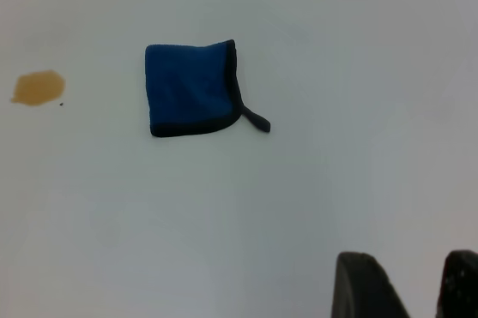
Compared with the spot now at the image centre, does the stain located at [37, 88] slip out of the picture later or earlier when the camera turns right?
Earlier.

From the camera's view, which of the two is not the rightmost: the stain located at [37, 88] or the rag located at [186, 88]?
The stain.

